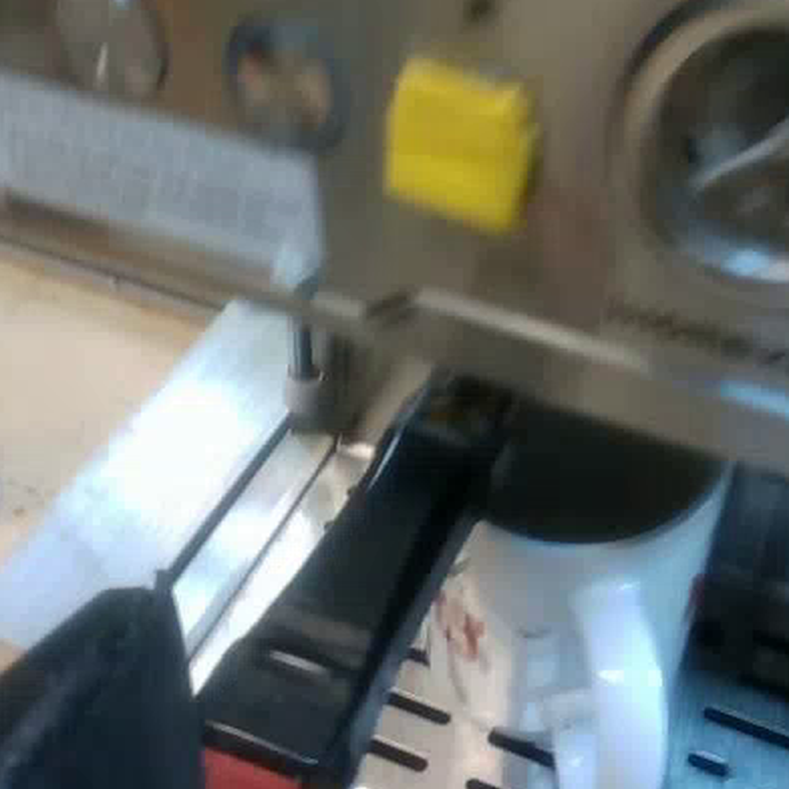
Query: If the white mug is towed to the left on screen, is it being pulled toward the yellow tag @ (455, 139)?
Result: yes
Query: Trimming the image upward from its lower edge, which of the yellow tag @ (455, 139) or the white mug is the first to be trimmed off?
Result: the white mug
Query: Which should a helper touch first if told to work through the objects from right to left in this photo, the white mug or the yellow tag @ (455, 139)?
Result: the white mug
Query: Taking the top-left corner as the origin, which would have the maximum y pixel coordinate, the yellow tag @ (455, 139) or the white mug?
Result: the white mug
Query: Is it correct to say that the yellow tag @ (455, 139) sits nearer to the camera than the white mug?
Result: yes
